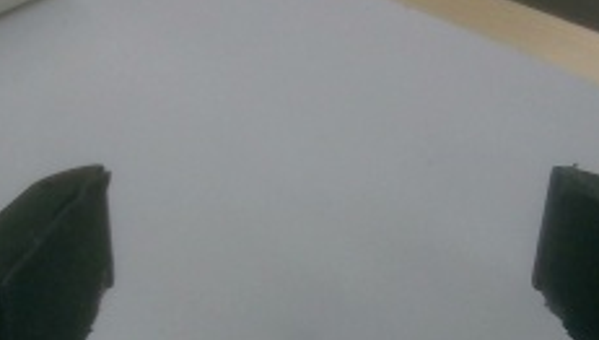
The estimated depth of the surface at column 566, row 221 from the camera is 3.6 in.
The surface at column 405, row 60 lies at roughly 13.5 in from the camera.
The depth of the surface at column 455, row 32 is 14.5 in.
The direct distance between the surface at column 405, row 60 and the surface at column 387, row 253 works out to 5.6 in.
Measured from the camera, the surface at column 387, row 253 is 9.7 in away.
